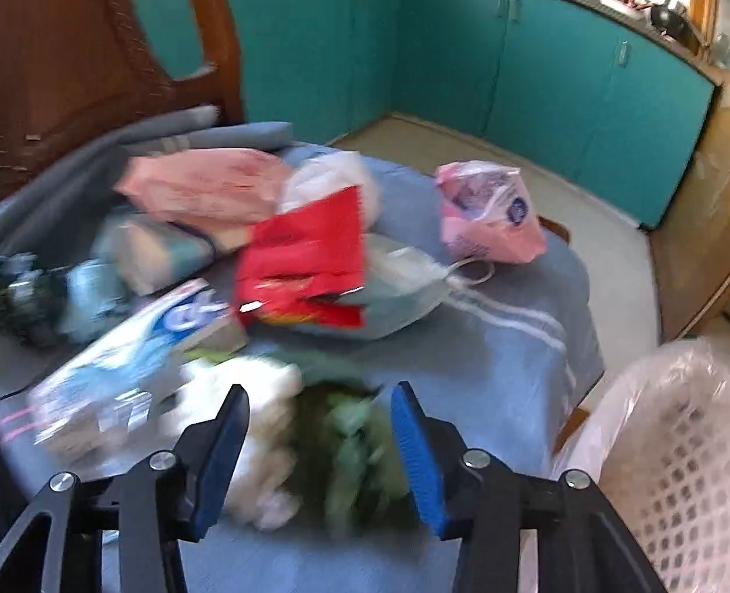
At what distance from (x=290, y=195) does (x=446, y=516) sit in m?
0.196

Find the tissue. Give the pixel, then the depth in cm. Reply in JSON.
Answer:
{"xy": [262, 424], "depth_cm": 12.4}

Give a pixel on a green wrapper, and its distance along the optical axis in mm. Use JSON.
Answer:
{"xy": [355, 447], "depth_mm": 131}

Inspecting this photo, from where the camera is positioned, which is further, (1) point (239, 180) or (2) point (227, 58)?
(2) point (227, 58)

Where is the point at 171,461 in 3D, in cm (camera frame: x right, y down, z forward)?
(-4.3, 3.8, 6.7)

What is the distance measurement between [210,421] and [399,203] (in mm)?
239

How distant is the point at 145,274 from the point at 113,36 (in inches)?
9.49

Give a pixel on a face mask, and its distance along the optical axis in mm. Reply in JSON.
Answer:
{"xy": [402, 285], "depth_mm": 175}

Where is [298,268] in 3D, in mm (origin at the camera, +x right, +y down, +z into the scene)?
(-32, -14, 167)

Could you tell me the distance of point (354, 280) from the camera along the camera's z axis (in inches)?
6.29

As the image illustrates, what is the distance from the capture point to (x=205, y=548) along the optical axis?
118 millimetres

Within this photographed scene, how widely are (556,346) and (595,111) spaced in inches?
50.95

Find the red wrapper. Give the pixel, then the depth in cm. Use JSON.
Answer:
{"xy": [309, 262], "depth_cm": 16.6}

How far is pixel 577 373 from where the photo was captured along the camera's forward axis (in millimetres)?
218

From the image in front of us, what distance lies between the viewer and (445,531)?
0.211 feet

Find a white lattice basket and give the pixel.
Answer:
(692, 482)

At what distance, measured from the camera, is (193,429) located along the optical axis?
8.3cm

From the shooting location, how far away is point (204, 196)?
0.211 metres

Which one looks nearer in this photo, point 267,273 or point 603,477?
point 603,477

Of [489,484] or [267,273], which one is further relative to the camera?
[267,273]

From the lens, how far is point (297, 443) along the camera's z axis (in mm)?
134

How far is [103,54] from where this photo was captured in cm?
19.8
